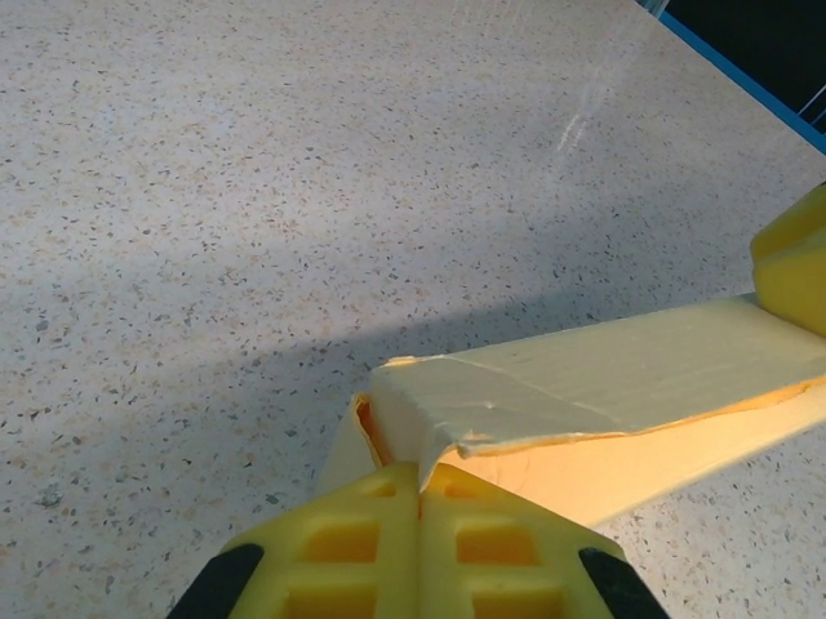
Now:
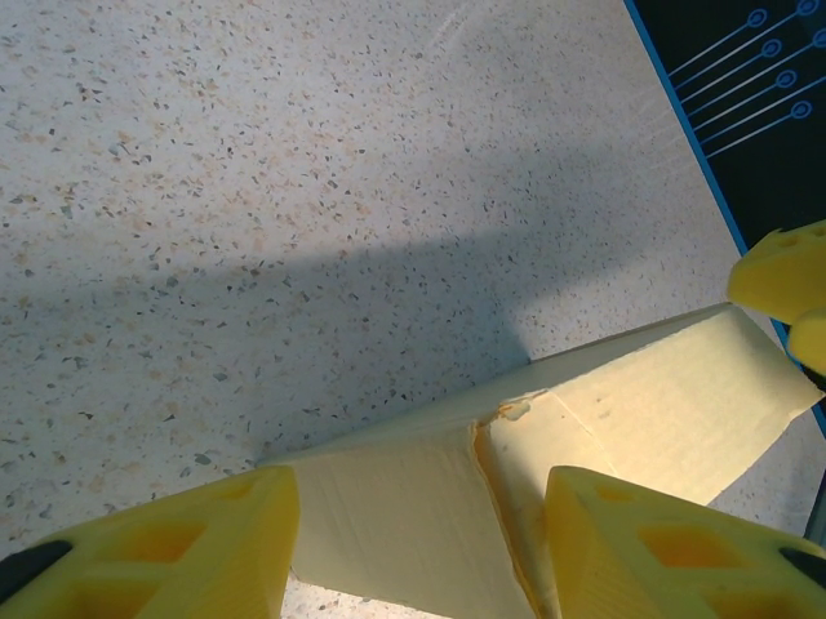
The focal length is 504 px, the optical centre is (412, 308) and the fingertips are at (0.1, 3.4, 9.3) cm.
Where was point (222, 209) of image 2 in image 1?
[298, 307]
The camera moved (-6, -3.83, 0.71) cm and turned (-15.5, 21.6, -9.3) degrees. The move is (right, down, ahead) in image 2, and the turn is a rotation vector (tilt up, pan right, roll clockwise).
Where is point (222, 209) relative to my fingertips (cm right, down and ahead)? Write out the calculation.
Same point in image 1: (298, 307)
Lens distortion: small
Without the rotation = (298, 307) rotated by (15.5, -21.6, 9.3) degrees = (70, 111)
Disparity in x = 70 - 222 = -152 px
Pixels from centre = 70 - 412 = -342 px
Depth = (focal length × move right - pixels from centre × move ahead) / disparity = (504 × (-6) - (-342) × 0.71) / (-152) = (-3024 - (-242.82)) / (-152) = -2781.18 / (-152) = 18.3 cm
Right of the camera = (x - centre x) × depth / focal length = (222 - 412) × 18.3 / 504 = -6.9 cm
Down from the camera = (y - centre y) × depth / focal length = (209 - 308) × 18.3 / 504 = -3.6 cm
From the fingertips = (right, down, depth) - fingertips = (-6.9, -3.6, 18.3) - (0.1, 3.4, 9.3) = (-7.0, -7.0, 9.0) cm
Between the fingers? no
